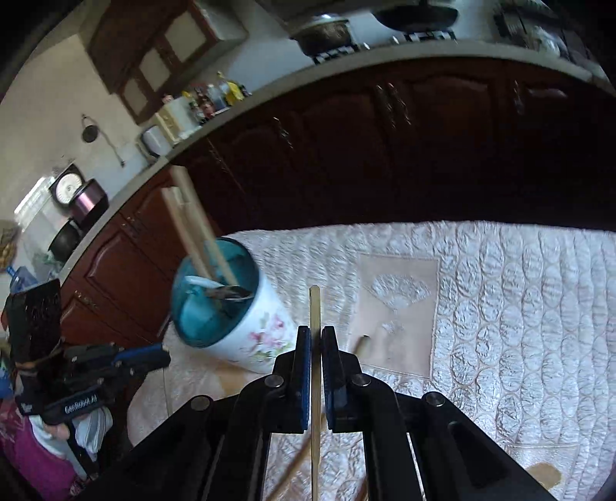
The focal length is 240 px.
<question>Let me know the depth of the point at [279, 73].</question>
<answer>98.4 cm</answer>
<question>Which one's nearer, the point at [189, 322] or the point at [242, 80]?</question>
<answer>the point at [189, 322]</answer>
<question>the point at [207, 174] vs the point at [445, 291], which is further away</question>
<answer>the point at [207, 174]</answer>
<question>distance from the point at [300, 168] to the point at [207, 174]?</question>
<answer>53.6 cm</answer>
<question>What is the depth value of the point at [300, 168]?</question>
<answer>89.1 cm</answer>
